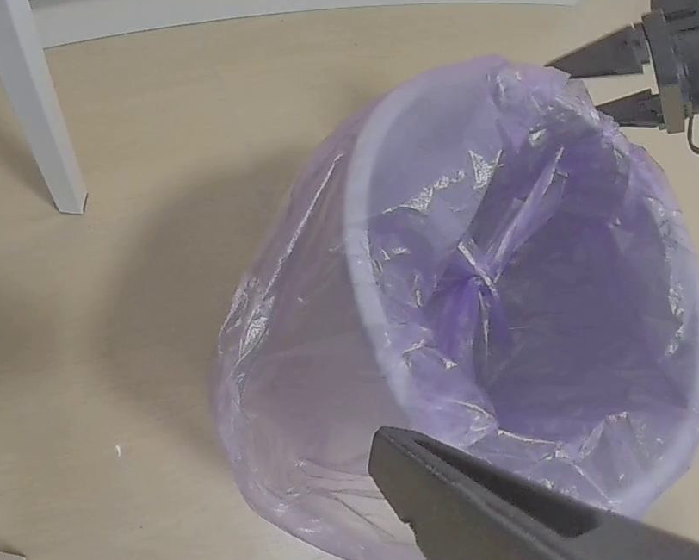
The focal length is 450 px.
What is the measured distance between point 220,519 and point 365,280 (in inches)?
10.73

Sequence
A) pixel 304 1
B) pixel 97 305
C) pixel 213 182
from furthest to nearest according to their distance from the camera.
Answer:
pixel 304 1 → pixel 213 182 → pixel 97 305

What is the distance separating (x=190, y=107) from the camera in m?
0.447

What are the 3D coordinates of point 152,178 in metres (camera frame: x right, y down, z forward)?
(-0.189, -0.100, 0.403)

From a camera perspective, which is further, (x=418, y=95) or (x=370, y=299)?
(x=418, y=95)

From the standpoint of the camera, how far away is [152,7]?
430 millimetres

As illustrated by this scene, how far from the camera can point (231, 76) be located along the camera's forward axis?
18.92 inches

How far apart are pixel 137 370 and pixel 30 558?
0.183 meters

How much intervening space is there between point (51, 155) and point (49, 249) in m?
0.113

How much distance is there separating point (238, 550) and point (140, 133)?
406 mm

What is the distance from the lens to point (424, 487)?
0.290 ft

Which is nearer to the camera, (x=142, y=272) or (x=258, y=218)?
(x=142, y=272)

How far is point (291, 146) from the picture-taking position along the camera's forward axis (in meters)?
0.476

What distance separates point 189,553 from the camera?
31.9cm

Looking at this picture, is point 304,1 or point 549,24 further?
point 549,24

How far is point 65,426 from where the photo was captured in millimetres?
307

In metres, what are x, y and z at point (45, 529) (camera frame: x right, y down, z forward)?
(-0.218, 0.211, 0.278)

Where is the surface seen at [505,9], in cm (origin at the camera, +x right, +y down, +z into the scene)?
(30.8, -45.1, 73.6)

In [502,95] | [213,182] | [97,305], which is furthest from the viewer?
[213,182]

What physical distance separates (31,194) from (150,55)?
230 mm

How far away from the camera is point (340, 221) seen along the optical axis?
179 millimetres

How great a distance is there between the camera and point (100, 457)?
1.026ft
